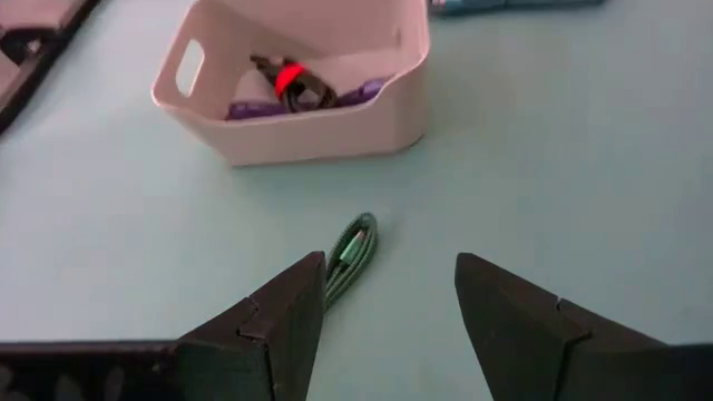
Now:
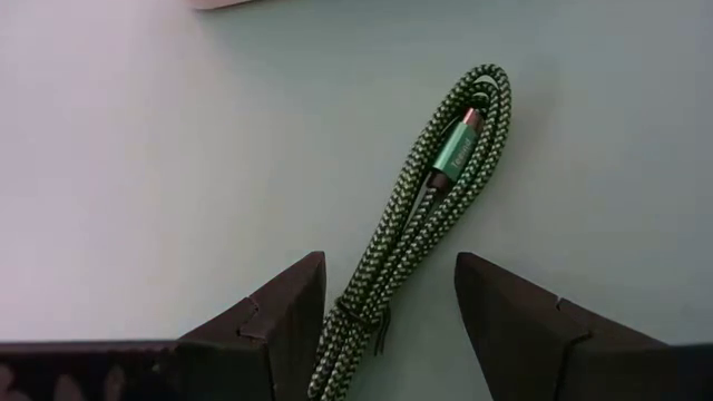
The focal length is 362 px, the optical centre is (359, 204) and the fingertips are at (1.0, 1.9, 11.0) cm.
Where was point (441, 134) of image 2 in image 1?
[345, 242]
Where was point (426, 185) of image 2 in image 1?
[334, 269]
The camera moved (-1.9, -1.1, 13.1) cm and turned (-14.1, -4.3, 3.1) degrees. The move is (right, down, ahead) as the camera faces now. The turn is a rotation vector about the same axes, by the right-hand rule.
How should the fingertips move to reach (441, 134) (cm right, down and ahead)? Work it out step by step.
Same point in image 1: (345, 242)
Lens distortion: small
With the camera's turn undone = (345, 242) rotated by (14.1, 4.3, -3.1) degrees = (372, 152)
Shift in x = 372 − 441 = -69 px
Pixels from centre = 372 − 359 = 13 px
Depth = (focal length × move right − pixels from centre × move ahead) / shift = (362 × (-1.9) − 13 × 13.1) / (-69) = (-687.8 − 170.3) / (-69) = -858.1 / (-69) = 12.4 cm
Right of the camera = (x − centre x) × depth / focal length = (441 − 359) × 12.4 / 362 = 2.8 cm
Down from the camera = (y − centre y) × depth / focal length = (134 − 204) × 12.4 / 362 = -2.4 cm
From the fingertips = (right, down, depth) − fingertips = (2.8, -2.4, 12.4) − (1.0, 1.9, 11.0) = (1.8, -4.3, 1.4) cm
Between the fingers? no
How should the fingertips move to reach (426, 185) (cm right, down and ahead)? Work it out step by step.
Same point in image 1: (334, 269)
Lens distortion: small
With the camera's turn undone = (334, 269) rotated by (14.1, 4.3, -3.1) degrees = (363, 180)
Shift in x = 363 − 426 = -63 px
Pixels from centre = 363 − 359 = 4 px
Depth = (focal length × move right − pixels from centre × move ahead) / shift = (362 × (-1.9) − 4 × 13.1) / (-63) = (-687.8 − 52.4) / (-63) = -740.2 / (-63) = 11.7 cm
Right of the camera = (x − centre x) × depth / focal length = (426 − 359) × 11.7 / 362 = 2.2 cm
Down from the camera = (y − centre y) × depth / focal length = (185 − 204) × 11.7 / 362 = -0.6 cm
From the fingertips = (right, down, depth) − fingertips = (2.2, -0.6, 11.7) − (1.0, 1.9, 11.0) = (1.2, -2.5, 0.7) cm
Between the fingers? no
